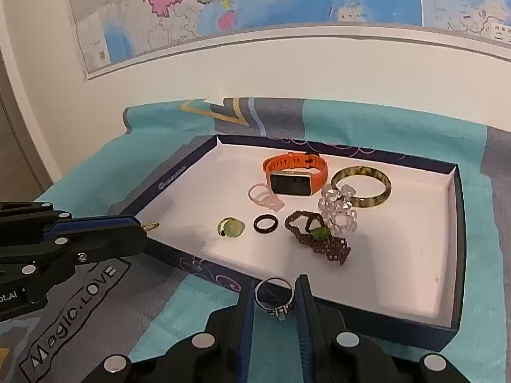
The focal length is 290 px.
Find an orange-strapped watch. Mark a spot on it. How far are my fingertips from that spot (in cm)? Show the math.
Where the fingertips would meet: pixel (274, 295), depth ≈ 12.9 cm
Orange-strapped watch: pixel (282, 180), depth ≈ 28.1 cm
Forward = object depth − fingertip depth = 28.1 − 12.9 = 15.2 cm
Right of the fingertips ≈ 0.9 cm
Down from the fingertips ≈ -7.1 cm
Distance = √(forward² + right² + down²) = √(15.2² + 0.9² + (-7.1)²) = 16.8 cm
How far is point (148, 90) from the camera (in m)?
0.528
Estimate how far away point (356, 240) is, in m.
0.232
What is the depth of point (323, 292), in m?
0.200
